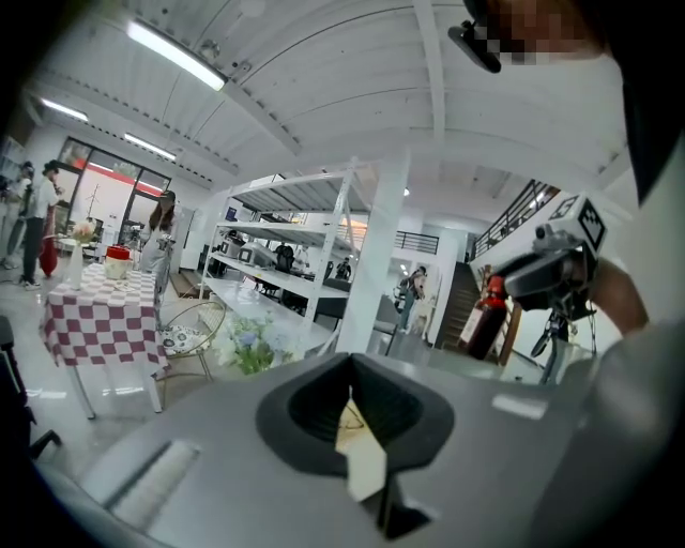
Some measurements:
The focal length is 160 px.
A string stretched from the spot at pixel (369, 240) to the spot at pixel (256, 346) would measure 1.20 metres.
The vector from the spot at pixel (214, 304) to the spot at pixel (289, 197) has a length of 2.01 metres.
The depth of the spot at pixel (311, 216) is 7.52 metres.
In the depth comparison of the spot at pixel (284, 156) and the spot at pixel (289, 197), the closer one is the spot at pixel (289, 197).
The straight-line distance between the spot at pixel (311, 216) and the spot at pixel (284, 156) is 5.42 metres.
